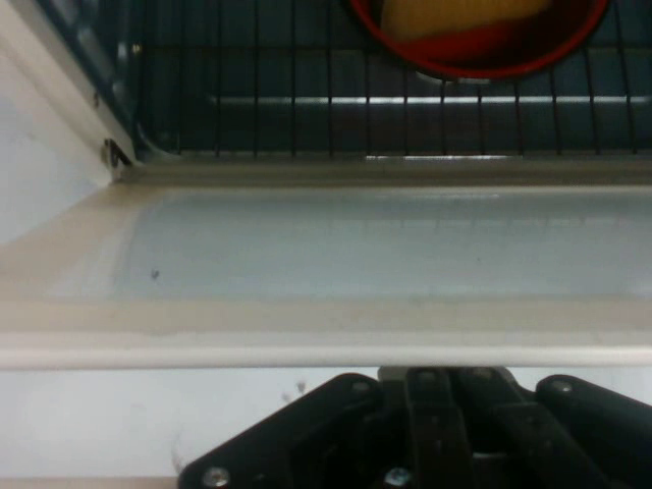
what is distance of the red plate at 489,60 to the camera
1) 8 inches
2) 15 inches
2
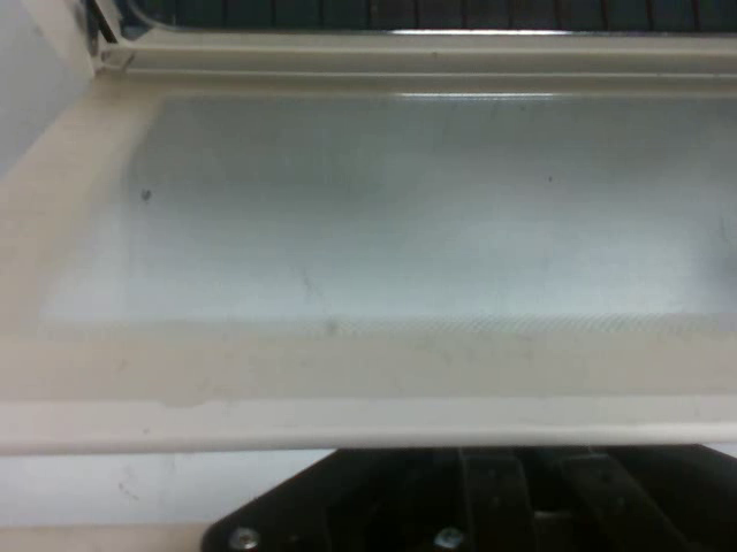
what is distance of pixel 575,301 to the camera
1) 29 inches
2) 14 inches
2
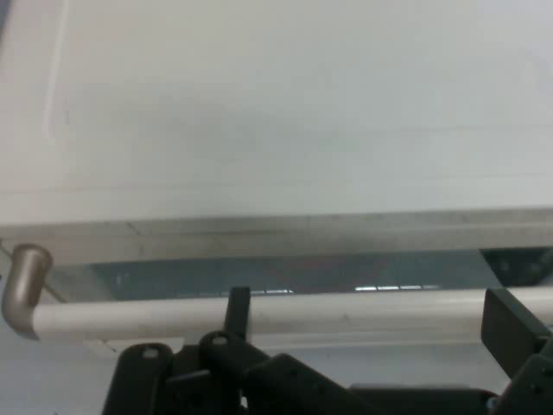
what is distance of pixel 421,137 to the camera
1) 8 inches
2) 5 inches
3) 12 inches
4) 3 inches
3
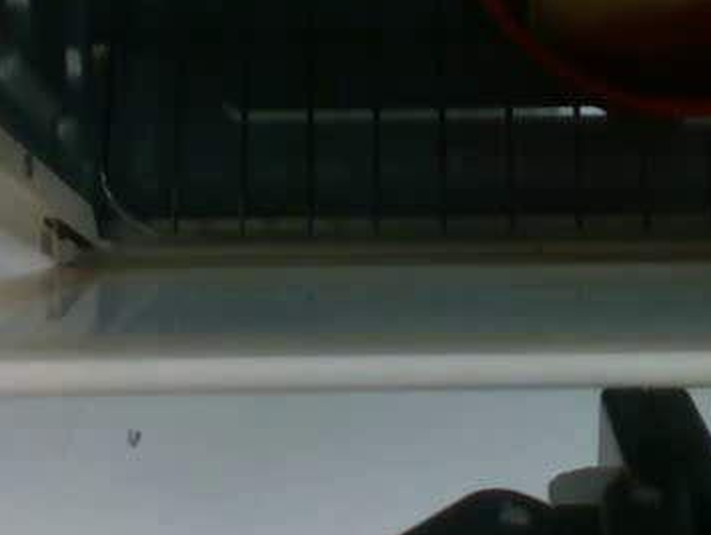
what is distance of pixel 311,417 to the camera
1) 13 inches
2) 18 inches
2
